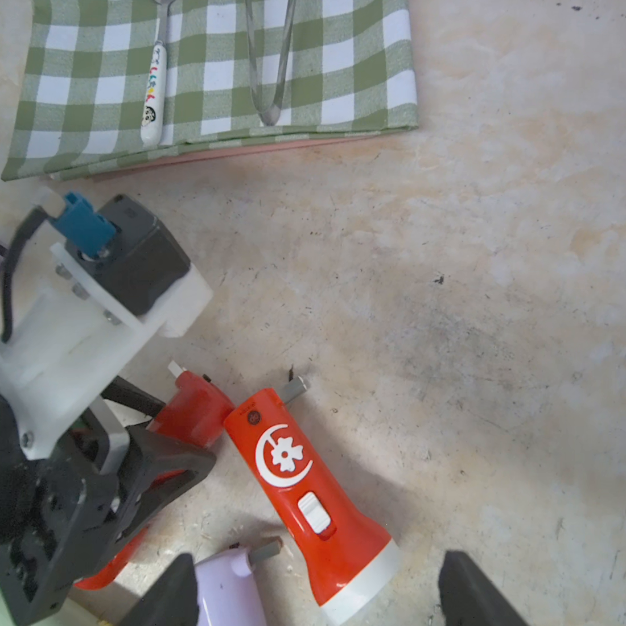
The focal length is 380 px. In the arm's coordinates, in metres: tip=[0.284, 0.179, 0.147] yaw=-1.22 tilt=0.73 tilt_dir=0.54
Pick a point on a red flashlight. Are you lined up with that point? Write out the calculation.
Red flashlight: at (350, 552)
Spot straight below the gripper: (364, 497)
Offset right in the image ≈ -0.004 m
Offset up in the image ≈ -0.019 m
Image right, in the arm's axes = (cos(yaw), sin(yaw)) = (cos(-1.22), sin(-1.22)) = (0.344, -0.939)
Image up, in the arm's axes = (-sin(yaw), cos(yaw)) = (0.939, 0.344)
Move = offset right × image right + offset up × image up = -0.004 × (0.344, -0.939) + (-0.019) × (0.939, 0.344) = (-0.019, -0.003) m
New position = tip + move = (0.284, 0.179) + (-0.019, -0.003) = (0.265, 0.176) m
Distance to move = √((-0.019)² + (-0.003)²) = 0.019 m
Lined up (within 0.02 m)? 0.019 < 0.02, so yes
